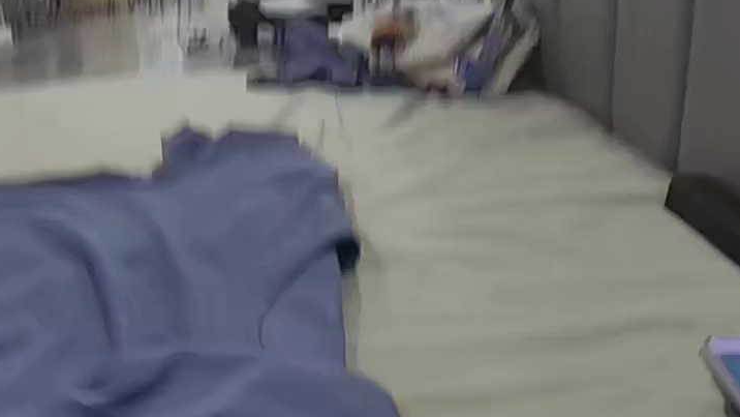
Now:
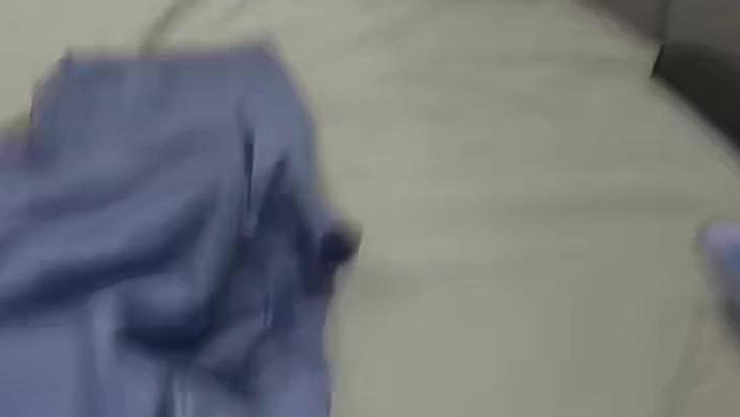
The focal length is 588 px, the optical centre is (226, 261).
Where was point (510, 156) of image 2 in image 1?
[538, 294]
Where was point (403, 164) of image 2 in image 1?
[449, 305]
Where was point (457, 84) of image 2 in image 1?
[491, 229]
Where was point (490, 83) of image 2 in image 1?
[520, 226]
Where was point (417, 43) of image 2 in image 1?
[455, 192]
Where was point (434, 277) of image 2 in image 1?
[479, 401]
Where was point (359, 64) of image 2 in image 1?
[406, 214]
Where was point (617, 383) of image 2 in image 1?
out of view
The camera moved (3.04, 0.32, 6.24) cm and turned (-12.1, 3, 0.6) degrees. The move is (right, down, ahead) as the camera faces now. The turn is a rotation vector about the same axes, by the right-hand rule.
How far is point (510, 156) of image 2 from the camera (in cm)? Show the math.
Same point in image 1: (538, 294)
Lens distortion: too large to triangulate
Estimated depth ≈ 33.3 cm
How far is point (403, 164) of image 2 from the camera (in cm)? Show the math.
Same point in image 1: (449, 305)
Lens distortion: too large to triangulate
Estimated depth ≈ 32.5 cm
